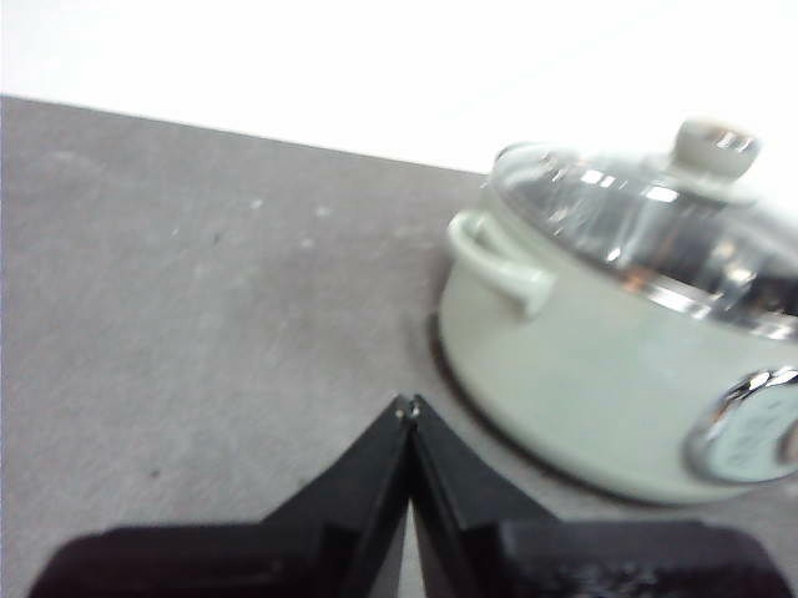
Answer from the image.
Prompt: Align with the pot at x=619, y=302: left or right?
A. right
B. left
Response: A

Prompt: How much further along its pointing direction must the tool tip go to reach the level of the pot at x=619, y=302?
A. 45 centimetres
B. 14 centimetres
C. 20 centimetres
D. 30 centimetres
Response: B

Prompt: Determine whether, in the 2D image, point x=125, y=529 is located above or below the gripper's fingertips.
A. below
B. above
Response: A

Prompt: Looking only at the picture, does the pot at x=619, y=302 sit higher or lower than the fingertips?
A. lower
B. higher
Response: B

